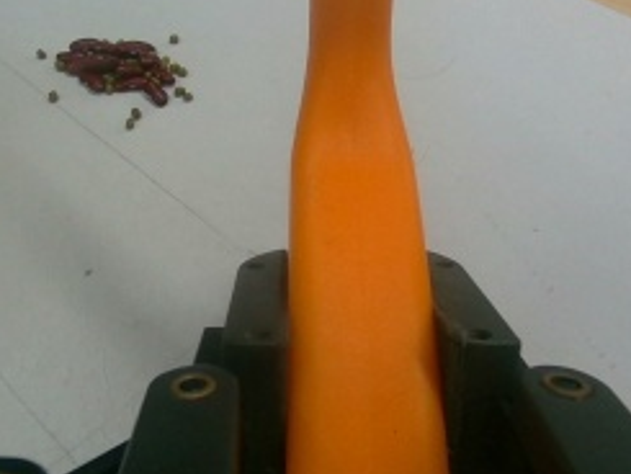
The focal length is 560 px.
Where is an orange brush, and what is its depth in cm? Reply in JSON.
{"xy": [354, 215], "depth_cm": 9.6}
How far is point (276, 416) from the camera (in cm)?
7.9
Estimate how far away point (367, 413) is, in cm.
7.7
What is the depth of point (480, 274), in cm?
22.0
